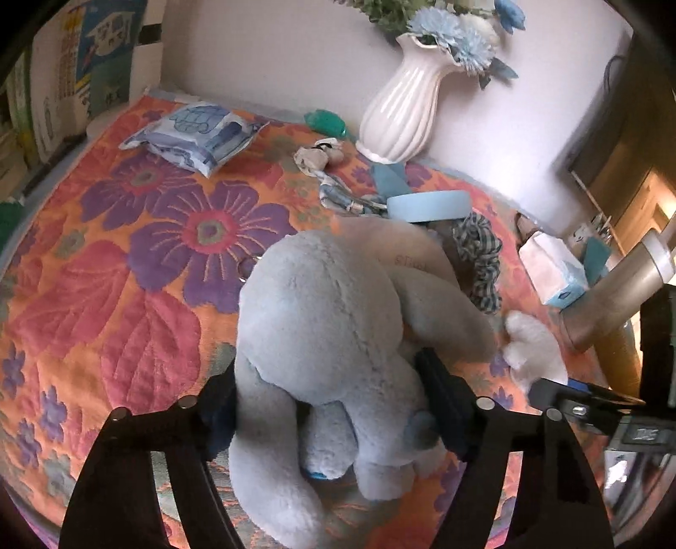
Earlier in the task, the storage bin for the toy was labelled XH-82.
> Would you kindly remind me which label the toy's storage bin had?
It was XH-82.
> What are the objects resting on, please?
They are resting on a surface covered with an orange cloth with a purple and red floral pattern.
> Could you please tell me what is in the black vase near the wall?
The vase is actually white, and it holds flowers and greenery.
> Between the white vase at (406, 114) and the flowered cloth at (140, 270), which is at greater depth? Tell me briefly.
The farther one is the white vase.
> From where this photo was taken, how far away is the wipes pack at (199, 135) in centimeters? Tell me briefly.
Looks like 15.6 cm.
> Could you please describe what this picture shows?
A gripper with black fingers is at a grey plush toy with long floppy parts, with a vase of artificial-looking flowers, a soft plastic pack, a metallic cylinder and other small items around it.
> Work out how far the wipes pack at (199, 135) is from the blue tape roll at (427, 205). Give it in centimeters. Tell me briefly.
Just about 17.8 cm.
